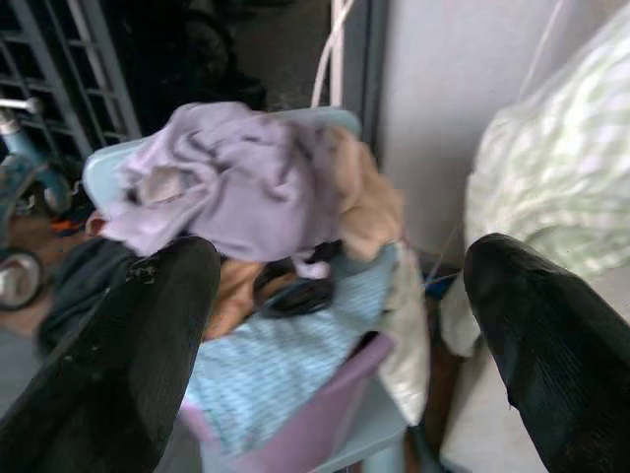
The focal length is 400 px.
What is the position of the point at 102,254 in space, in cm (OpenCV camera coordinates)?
(-20.1, 1.7, 37.0)

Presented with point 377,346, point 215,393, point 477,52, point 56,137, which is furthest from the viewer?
point 56,137

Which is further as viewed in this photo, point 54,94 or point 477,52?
point 54,94

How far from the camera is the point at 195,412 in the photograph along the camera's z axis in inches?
11.72

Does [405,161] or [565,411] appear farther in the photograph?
[405,161]

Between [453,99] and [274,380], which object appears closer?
[274,380]

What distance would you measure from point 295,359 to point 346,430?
0.319 metres

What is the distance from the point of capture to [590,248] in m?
0.349

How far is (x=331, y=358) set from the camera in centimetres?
31.0

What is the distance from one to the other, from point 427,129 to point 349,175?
585 mm

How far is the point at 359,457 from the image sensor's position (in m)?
0.597

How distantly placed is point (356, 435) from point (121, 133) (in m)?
1.056

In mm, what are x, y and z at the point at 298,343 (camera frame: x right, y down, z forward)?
(-17, 84, 315)

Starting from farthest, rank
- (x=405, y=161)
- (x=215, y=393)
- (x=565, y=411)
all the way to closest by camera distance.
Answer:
(x=405, y=161) > (x=215, y=393) > (x=565, y=411)

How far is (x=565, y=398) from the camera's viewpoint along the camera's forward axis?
0.065m

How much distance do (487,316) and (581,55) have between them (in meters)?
0.309

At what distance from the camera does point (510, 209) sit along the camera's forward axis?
34.6cm

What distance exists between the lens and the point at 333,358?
31.0 centimetres

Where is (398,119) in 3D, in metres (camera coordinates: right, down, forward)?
(0.183, -0.272, 0.936)

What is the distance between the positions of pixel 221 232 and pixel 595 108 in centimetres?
30.1

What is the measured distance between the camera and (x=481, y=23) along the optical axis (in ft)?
2.559

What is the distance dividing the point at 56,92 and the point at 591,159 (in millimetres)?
1279

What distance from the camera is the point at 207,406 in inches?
11.41
